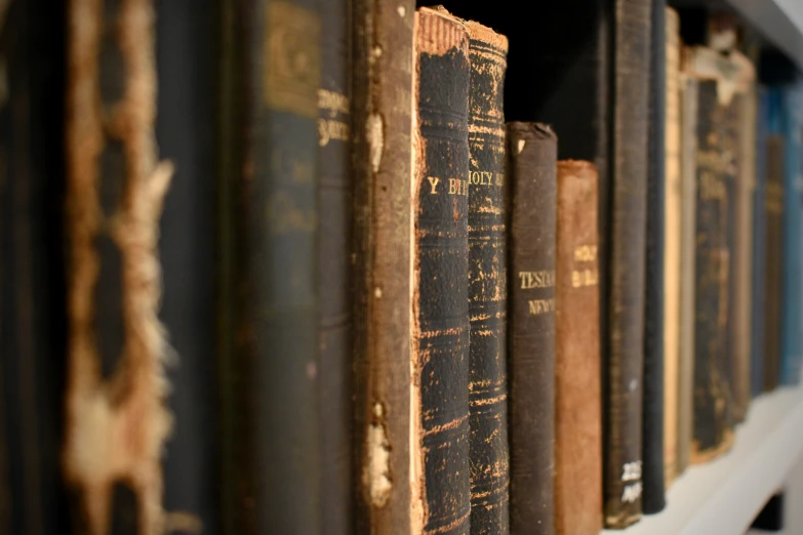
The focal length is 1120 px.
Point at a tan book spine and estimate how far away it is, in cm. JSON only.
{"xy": [672, 254], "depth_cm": 54.0}
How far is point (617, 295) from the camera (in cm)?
48.0
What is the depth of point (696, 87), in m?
0.562
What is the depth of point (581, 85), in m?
0.481
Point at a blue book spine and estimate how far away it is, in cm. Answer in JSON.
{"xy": [759, 243], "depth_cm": 69.2}
